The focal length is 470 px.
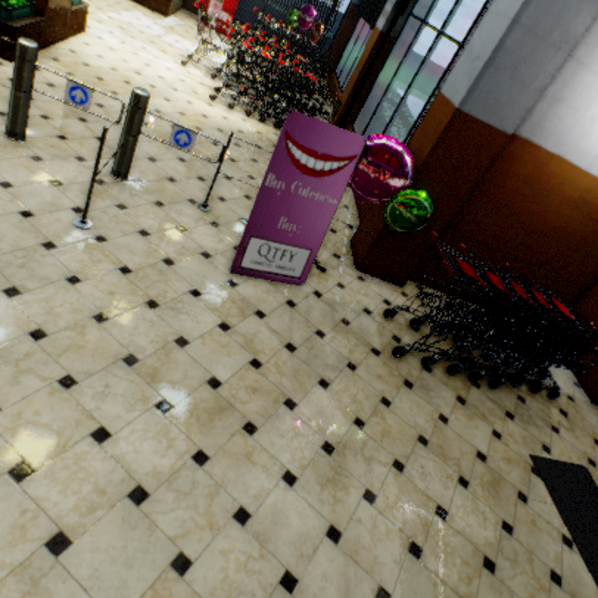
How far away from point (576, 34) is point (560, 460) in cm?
417

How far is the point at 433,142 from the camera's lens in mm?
4878

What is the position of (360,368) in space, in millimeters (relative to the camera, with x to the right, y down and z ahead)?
(587, 641, 4512)

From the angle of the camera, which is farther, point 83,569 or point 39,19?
point 39,19

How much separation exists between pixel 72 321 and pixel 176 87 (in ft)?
19.3

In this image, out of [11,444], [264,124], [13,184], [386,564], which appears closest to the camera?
[11,444]

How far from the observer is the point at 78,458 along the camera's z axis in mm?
2871

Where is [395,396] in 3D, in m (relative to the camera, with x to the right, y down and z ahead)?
(0.90, 0.89, 4.43)

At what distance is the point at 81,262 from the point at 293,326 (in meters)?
1.93

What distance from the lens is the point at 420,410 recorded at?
4.44m

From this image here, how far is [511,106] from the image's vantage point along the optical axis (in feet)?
15.1

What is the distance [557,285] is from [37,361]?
619cm

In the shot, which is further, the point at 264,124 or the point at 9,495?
the point at 264,124

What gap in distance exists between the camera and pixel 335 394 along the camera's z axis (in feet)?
13.6

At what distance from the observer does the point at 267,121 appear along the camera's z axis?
869 centimetres

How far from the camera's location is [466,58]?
4755 millimetres

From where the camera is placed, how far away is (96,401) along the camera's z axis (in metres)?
3.17

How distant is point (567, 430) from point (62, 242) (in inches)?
215

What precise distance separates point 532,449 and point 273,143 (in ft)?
19.5

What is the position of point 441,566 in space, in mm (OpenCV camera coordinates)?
(976, 1799, 3349)

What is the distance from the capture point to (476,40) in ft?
15.3

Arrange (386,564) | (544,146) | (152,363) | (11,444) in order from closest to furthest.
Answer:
(11,444), (386,564), (152,363), (544,146)

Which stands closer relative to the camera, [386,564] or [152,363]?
[386,564]
